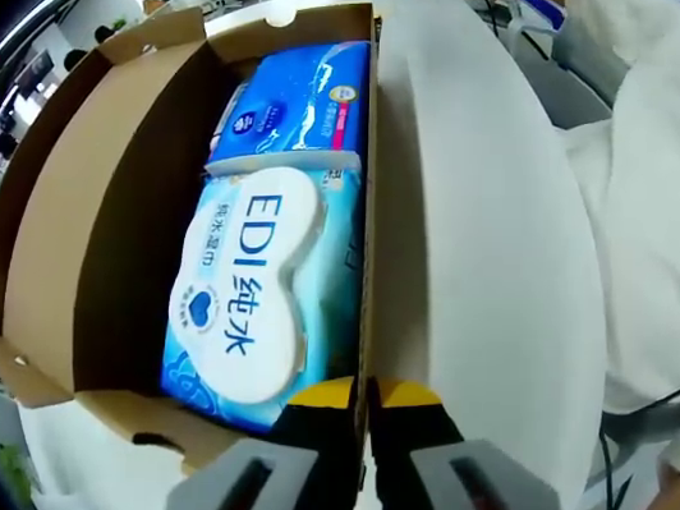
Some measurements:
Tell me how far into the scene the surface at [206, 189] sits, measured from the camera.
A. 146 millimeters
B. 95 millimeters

A

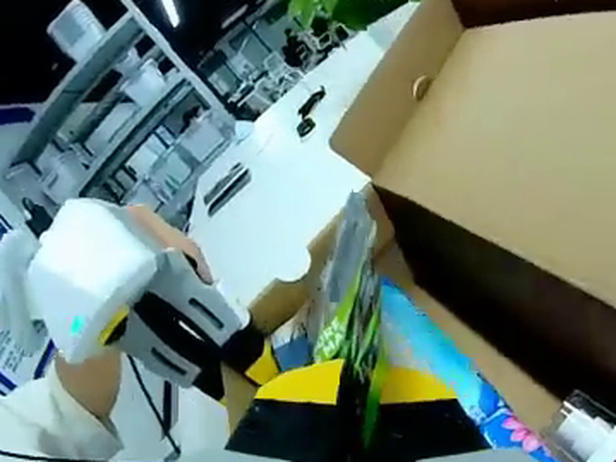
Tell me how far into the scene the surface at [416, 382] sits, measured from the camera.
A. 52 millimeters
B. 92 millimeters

B

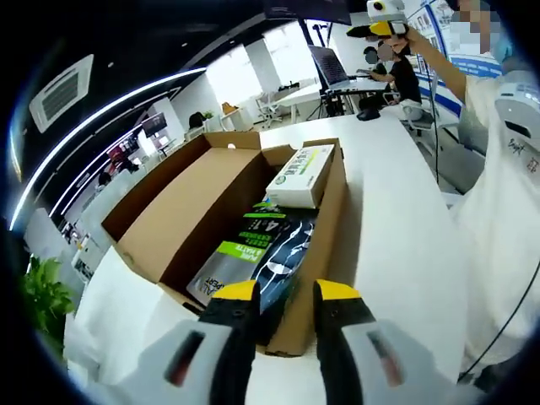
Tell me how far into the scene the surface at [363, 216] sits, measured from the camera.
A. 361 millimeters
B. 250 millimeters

B

